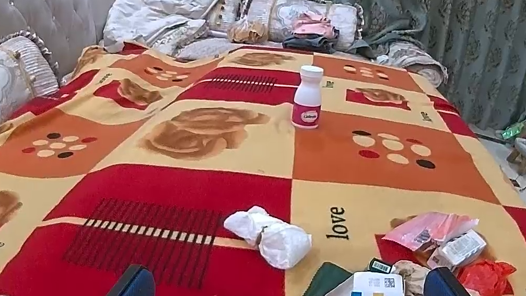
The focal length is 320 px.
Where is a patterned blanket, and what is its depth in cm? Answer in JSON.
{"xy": [120, 169], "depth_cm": 40.5}
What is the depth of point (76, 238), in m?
0.291
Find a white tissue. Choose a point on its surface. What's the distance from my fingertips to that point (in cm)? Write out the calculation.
Where the fingertips would meet: pixel (288, 266), depth ≈ 13.1 cm
White tissue: pixel (283, 242), depth ≈ 29.4 cm
Forward = object depth − fingertip depth = 29.4 − 13.1 = 16.3 cm
Right of the fingertips ≈ -0.5 cm
Down from the fingertips ≈ 2.1 cm
Distance = √(forward² + right² + down²) = √(16.3² + (-0.5)² + 2.1²) = 16.4 cm
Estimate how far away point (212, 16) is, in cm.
161.3
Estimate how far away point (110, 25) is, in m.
1.275
